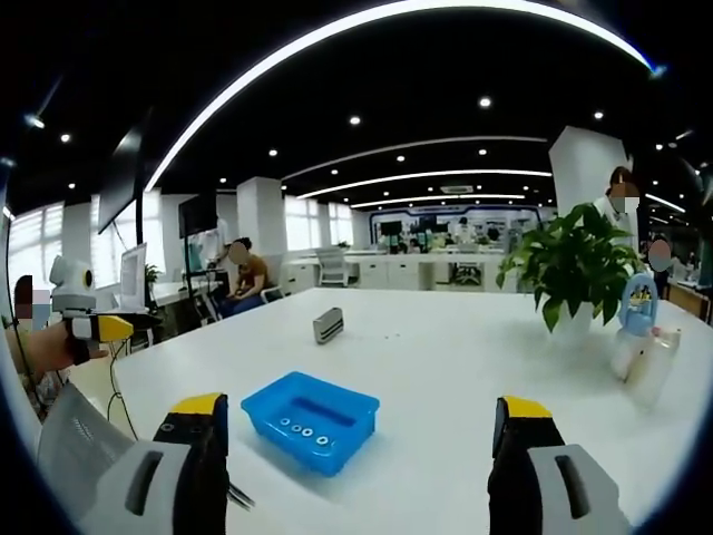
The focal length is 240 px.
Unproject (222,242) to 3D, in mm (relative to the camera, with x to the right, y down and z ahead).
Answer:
(-1580, -501, 2348)

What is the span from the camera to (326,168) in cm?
444.2

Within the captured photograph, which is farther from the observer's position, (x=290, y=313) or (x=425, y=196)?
(x=425, y=196)

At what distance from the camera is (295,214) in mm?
5537

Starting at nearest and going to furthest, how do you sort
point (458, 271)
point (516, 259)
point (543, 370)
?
point (543, 370), point (516, 259), point (458, 271)

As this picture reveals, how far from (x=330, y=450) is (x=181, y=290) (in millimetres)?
2297

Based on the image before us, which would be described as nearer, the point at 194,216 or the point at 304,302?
the point at 304,302

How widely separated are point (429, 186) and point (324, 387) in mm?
5857

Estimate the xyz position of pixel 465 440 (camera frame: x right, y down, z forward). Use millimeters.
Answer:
(140, 206, 241)

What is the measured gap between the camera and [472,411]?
29.5 cm

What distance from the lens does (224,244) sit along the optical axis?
2.359 meters

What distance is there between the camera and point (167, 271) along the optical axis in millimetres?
3262

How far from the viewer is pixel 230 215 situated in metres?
4.399

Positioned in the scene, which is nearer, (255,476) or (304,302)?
(255,476)

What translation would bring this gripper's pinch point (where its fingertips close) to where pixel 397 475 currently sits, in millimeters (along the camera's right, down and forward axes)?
(39, 158, 80)

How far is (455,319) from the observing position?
705 mm

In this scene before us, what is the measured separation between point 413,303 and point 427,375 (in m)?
0.512

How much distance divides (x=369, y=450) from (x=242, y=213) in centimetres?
459.4

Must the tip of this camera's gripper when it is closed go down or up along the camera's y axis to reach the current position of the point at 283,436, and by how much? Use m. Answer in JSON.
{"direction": "down", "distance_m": 0.115}

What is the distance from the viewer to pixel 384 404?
0.350m

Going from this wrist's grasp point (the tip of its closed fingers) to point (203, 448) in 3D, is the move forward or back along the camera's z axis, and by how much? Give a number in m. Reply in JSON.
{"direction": "back", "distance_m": 0.071}

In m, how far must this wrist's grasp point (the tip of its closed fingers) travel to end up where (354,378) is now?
0.330

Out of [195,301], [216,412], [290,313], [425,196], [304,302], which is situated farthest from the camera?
[425,196]

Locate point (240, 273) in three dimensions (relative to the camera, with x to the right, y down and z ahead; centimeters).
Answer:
(-123.1, -12.7, 220.5)

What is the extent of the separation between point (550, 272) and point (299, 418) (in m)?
0.537

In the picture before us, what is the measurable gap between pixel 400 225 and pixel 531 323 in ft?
16.750

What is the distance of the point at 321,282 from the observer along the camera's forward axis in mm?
3363
